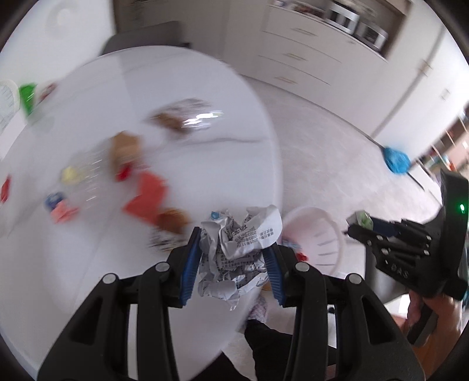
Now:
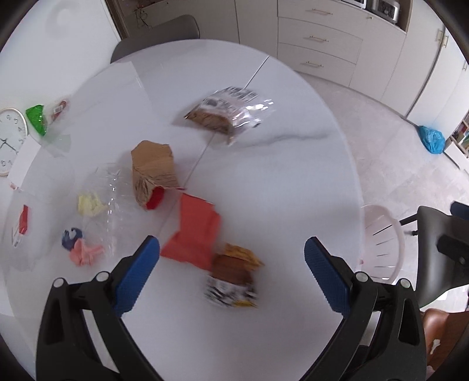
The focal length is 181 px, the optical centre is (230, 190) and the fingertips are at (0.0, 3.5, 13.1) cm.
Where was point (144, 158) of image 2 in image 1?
[121, 143]
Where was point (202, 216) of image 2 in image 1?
[155, 187]
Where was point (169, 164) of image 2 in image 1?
[138, 149]
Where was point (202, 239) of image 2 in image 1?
[152, 202]
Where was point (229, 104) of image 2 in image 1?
[187, 111]
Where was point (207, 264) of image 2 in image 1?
[154, 220]
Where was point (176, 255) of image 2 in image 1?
[134, 212]
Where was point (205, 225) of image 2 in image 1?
[155, 193]
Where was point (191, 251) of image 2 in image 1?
[144, 210]
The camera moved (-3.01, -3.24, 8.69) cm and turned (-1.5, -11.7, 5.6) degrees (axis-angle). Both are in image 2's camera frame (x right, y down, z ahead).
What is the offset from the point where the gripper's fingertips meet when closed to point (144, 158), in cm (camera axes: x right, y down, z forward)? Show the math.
In image 1: (121, 143)
Lens distortion: too large to triangulate
Depth ≈ 19.1 cm
Right of the camera ≈ -10.0 cm
Down from the camera ≈ -3.7 cm
Offset = (right, down, depth) − fingertips = (-10.0, -3.7, 19.1) − (0.0, 3.5, 13.1) = (-10.0, -7.2, 6.0) cm
Between the fingers? no
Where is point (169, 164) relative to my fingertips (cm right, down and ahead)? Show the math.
In image 1: (138, 149)
Lens distortion: too large to triangulate
Depth ≈ 19.7 cm
Right of the camera ≈ -7.0 cm
Down from the camera ≈ -3.0 cm
Offset = (right, down, depth) − fingertips = (-7.0, -3.0, 19.7) − (0.0, 3.5, 13.1) = (-7.0, -6.5, 6.6) cm
Between the fingers? no
